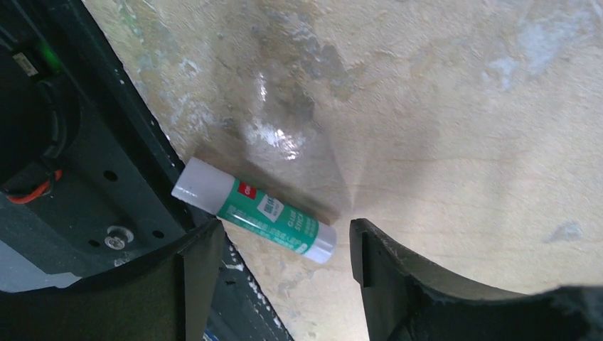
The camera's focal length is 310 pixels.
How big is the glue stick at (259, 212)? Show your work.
True size ≈ 8.0 cm
Opposite edges: (180, 175), (334, 249)
Apparent size = √((334 - 180)² + (249 - 175)²) = 171 px
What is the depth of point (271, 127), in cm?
13.0
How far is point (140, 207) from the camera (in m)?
0.156
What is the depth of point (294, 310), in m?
0.226
